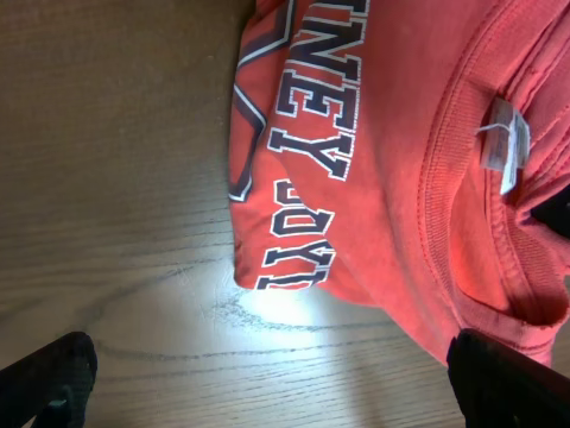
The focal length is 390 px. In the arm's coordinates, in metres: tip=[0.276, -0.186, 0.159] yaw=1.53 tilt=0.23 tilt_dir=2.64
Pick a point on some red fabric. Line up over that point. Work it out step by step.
Red fabric: at (374, 219)
Going straight down, the gripper lands at: (247, 207)
Offset right in the image ~ 0.067 m
Offset up in the image ~ 0.002 m
Image right, in the arm's axes = (cos(yaw), sin(yaw)) = (cos(1.53), sin(1.53)) = (0.041, 0.999)
Image up, in the arm's axes = (-sin(yaw), cos(yaw)) = (-0.999, 0.041)
Move = offset right * image right + offset up * image up = 0.067 * (0.041, 0.999) + 0.002 * (-0.999, 0.041) = (0.001, 0.067) m
Goal = tip + move = (0.276, -0.186) + (0.001, 0.067) = (0.277, -0.119) m
Length of the move = sqrt(0.001**2 + 0.067**2) = 0.067 m
Lined up before the move (within 0.02 m)? 0.067 >= 0.02, so no
